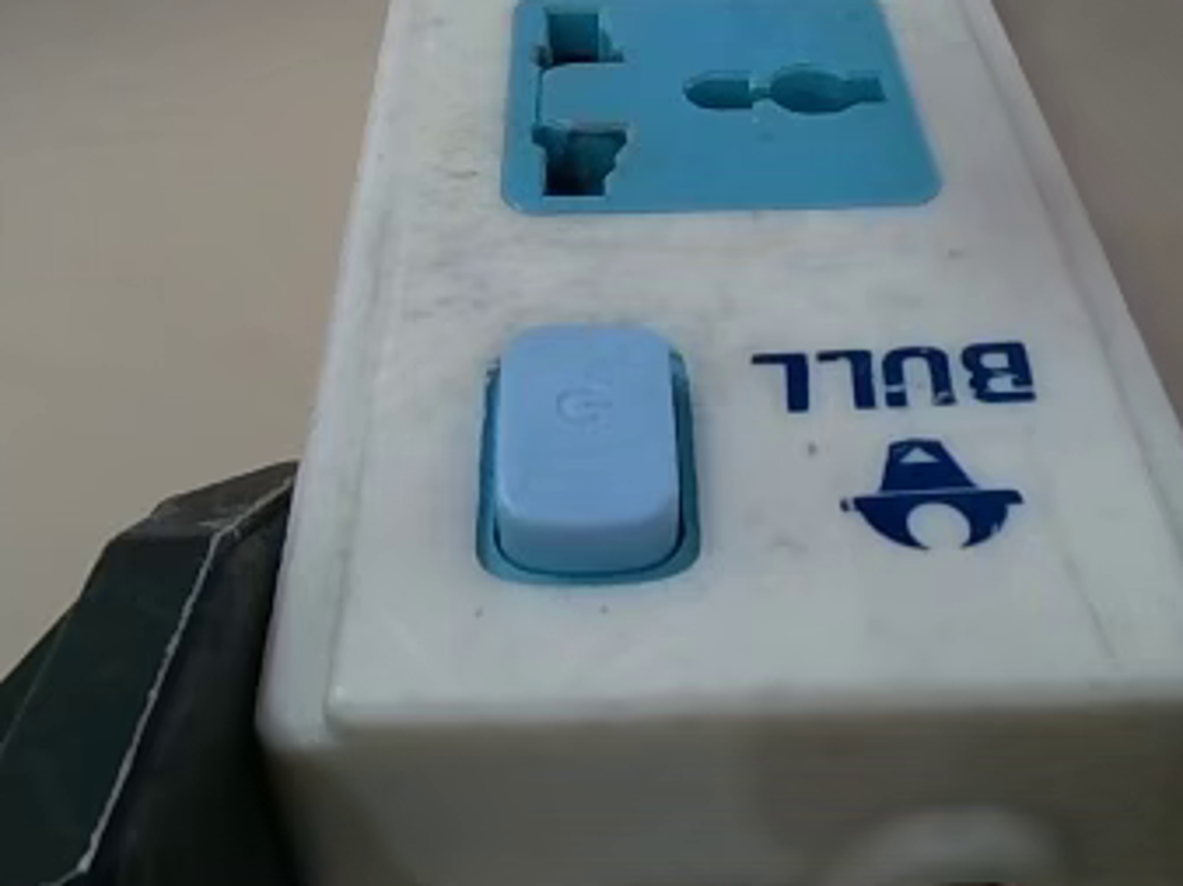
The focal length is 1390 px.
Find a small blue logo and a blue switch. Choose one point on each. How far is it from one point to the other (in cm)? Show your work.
Small blue logo: at (925, 474), depth ≈ 8.0 cm
Blue switch: at (582, 457), depth ≈ 7.7 cm
Difference across the image ≈ 2.0 cm
Depth difference = 8.0 - 7.7 = 0.3 cm
Total distance = sqrt(difference across the image^2 + depth difference^2) = sqrt(2.0^2 + 0.3^2) = 2.0 cm
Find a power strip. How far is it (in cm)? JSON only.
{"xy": [761, 572], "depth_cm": 7.5}
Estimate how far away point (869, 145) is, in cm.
10.6
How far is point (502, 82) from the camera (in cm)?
11.5
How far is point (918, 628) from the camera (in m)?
0.072
